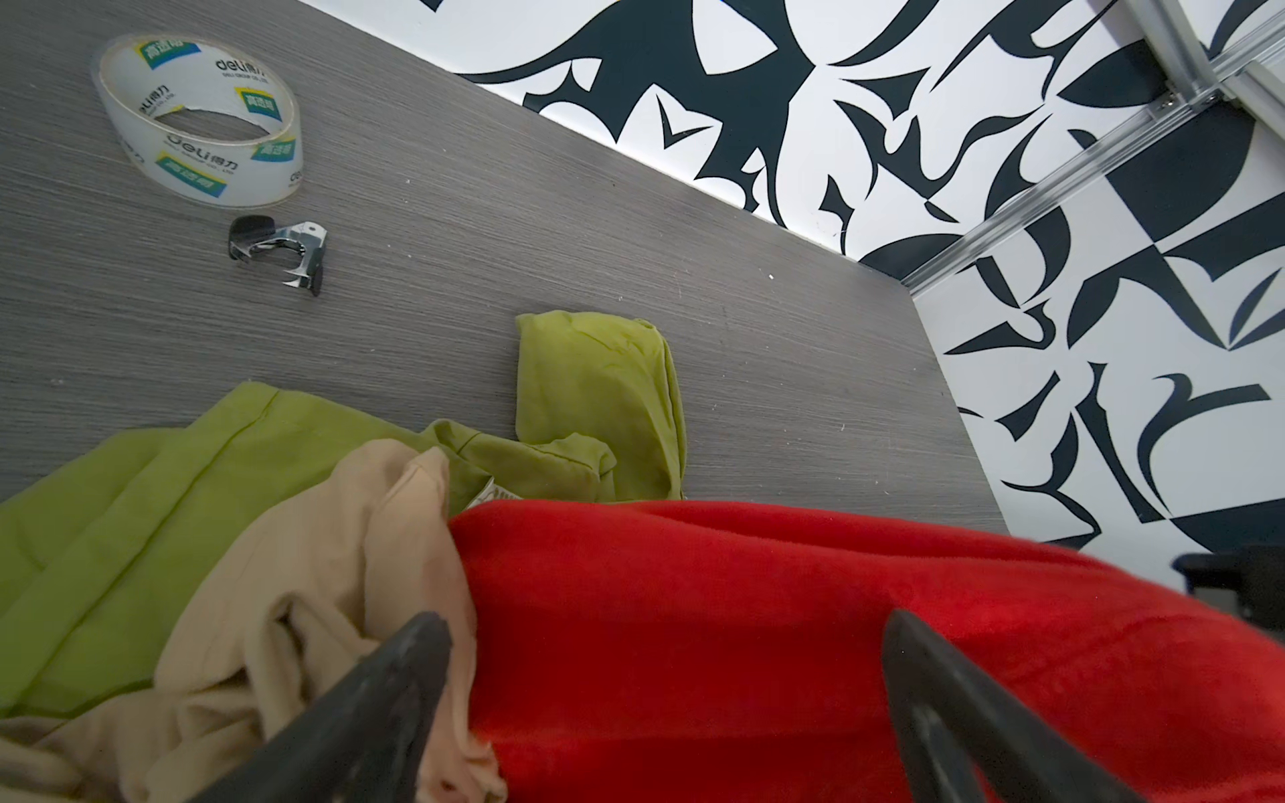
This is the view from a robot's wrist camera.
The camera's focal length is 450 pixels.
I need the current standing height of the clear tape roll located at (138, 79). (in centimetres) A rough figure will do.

Around 5 cm

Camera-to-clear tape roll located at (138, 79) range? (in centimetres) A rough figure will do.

Around 27 cm

